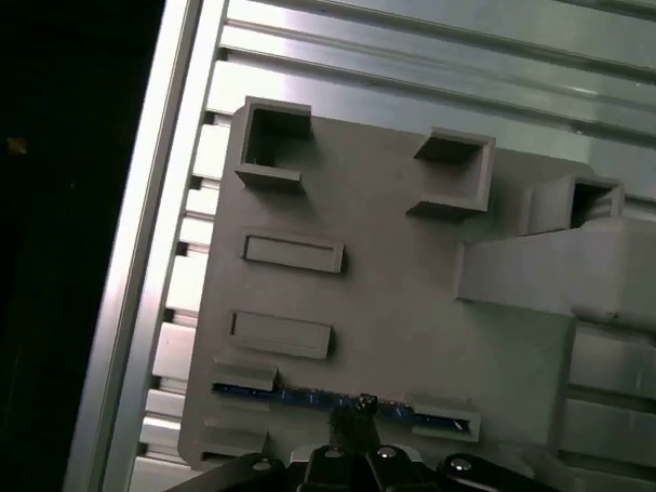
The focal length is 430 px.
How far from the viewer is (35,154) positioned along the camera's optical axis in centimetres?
105.1

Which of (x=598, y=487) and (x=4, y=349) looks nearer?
(x=598, y=487)

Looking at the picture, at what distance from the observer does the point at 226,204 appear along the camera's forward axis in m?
0.246

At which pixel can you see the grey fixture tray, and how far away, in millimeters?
[390, 304], 246 millimeters

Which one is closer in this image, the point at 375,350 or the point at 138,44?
the point at 375,350

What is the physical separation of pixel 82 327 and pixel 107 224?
0.258 m

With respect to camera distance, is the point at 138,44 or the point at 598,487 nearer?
the point at 598,487

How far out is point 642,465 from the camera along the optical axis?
0.255m

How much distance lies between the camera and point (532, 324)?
0.249 m

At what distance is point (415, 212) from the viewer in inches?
9.45

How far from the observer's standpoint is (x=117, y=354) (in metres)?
0.247

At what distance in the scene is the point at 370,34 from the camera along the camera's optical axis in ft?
0.854

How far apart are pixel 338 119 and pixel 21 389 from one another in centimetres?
115.7

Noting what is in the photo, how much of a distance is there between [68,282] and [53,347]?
16.2 centimetres

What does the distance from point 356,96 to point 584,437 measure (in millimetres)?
246

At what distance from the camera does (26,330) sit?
102.8 centimetres

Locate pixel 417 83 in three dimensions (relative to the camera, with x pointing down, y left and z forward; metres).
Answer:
(-0.097, -0.054, 0.259)

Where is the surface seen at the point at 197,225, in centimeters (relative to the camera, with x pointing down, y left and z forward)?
(-1.2, 7.7, 25.2)
